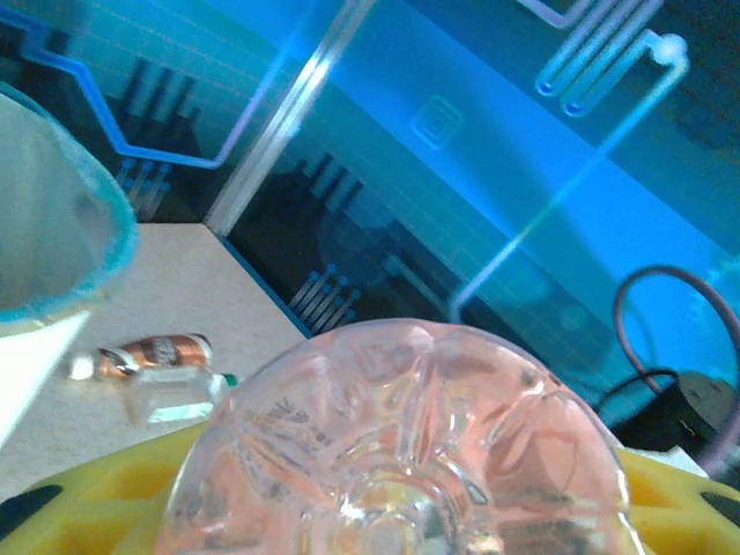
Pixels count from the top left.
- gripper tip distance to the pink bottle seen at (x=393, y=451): 1.1 in
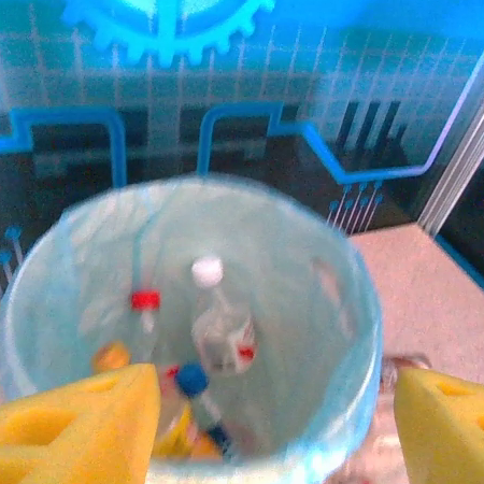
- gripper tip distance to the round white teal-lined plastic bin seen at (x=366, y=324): 9.2 in
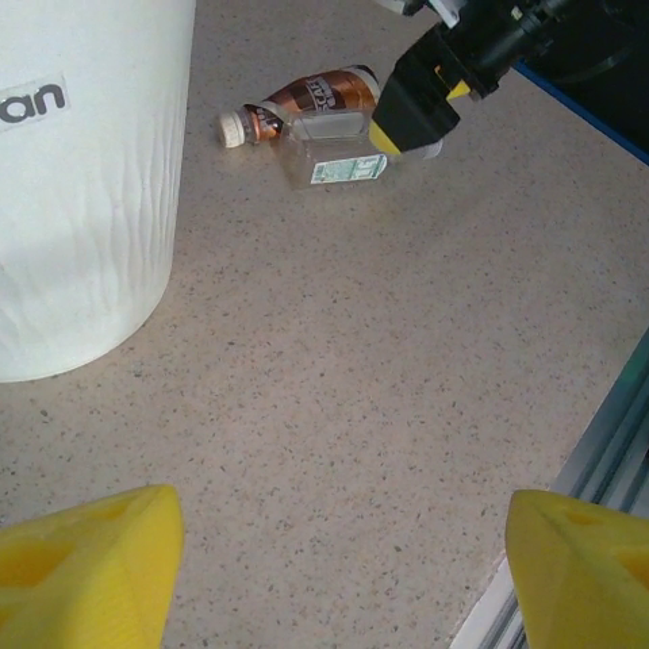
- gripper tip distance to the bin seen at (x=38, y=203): 8.1 in
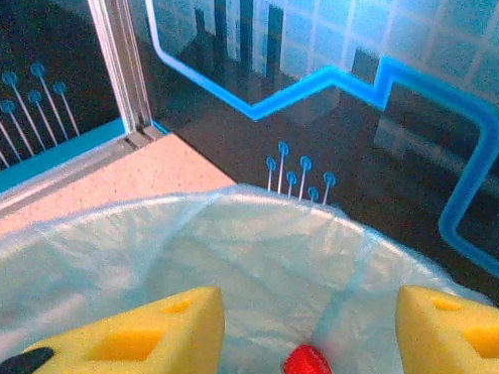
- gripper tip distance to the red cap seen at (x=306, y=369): 7.6 in
